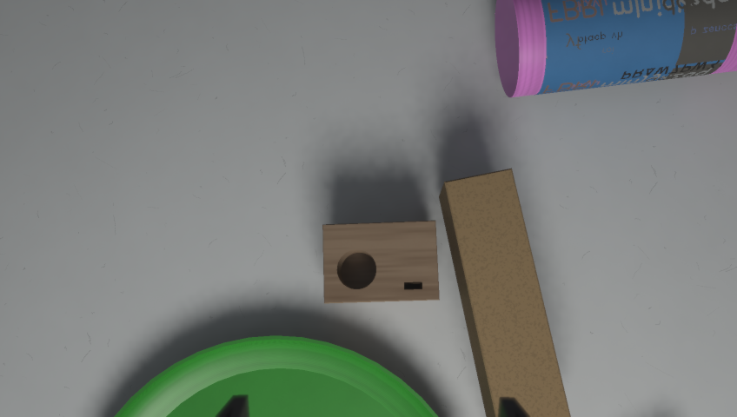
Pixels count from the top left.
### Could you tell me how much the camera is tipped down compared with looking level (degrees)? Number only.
81

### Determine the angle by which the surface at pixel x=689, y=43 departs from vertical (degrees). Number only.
45

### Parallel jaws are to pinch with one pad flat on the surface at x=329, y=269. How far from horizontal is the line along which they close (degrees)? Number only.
90

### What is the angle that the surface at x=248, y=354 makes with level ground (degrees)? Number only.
31

